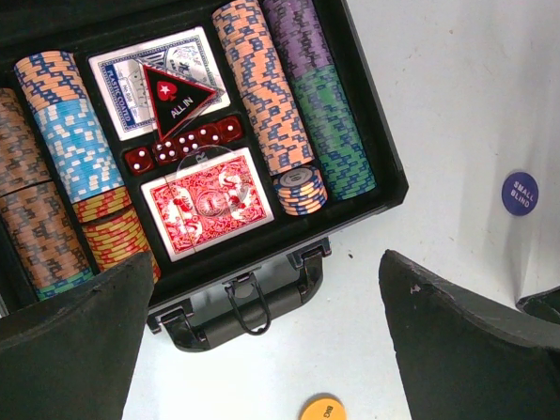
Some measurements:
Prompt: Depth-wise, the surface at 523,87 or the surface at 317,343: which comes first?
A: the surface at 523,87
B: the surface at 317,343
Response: B: the surface at 317,343

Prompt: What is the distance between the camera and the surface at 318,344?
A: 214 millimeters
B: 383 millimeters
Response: B: 383 millimeters

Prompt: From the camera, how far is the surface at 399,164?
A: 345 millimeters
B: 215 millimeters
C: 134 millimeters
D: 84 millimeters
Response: A: 345 millimeters

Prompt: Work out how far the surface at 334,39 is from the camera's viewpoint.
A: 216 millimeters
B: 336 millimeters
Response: B: 336 millimeters

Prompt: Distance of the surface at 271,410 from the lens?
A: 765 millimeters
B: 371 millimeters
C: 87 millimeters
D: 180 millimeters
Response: B: 371 millimeters

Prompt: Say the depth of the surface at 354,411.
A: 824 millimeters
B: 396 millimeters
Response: B: 396 millimeters

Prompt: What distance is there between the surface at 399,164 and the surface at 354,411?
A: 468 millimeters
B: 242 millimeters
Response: B: 242 millimeters

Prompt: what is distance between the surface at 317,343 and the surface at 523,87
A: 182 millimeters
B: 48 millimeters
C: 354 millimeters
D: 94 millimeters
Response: C: 354 millimeters

